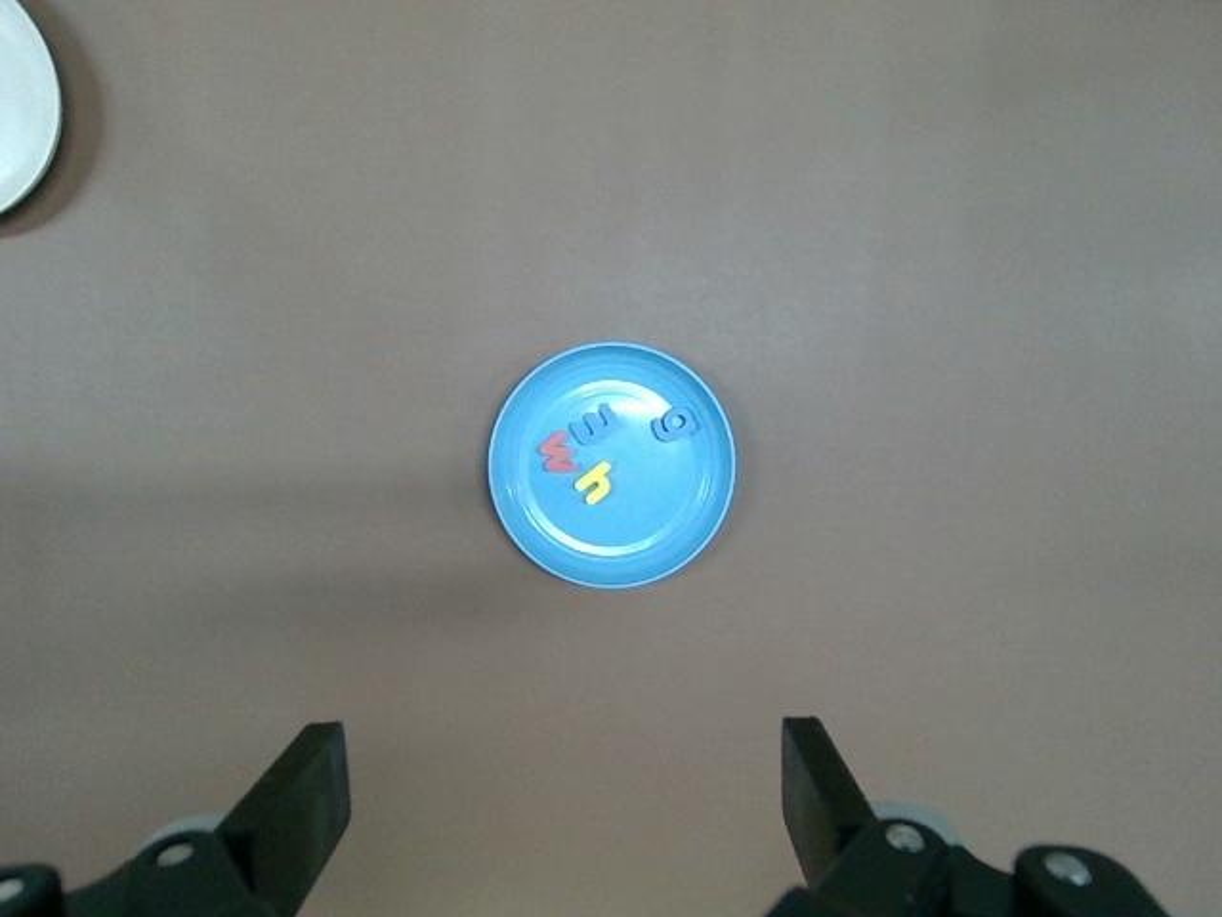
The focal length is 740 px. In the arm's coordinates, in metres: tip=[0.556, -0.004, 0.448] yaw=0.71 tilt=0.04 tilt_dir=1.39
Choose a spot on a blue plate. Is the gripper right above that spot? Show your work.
Blue plate: at (613, 444)
Spot straight below the gripper: (581, 484)
Gap right in the picture: about 0.027 m
Gap up in the picture: about 0.033 m
Picture right, in the arm's axes = (cos(yaw), sin(yaw)) = (cos(0.71), sin(0.71)) = (0.758, 0.652)
Picture up, in the arm's axes = (-sin(yaw), cos(yaw)) = (-0.652, 0.758)
Move = gap right * picture right + gap up * picture up = 0.027 * (0.758, 0.652) + 0.033 * (-0.652, 0.758) = (-0.001, 0.043) m
Goal = tip + move = (0.556, -0.004) + (-0.001, 0.043) = (0.555, 0.039) m
Distance to move = sqrt((-0.001)^2 + 0.043^2) = 0.043 m
Lined up (within 0.02 m)? 0.043 >= 0.02, so no
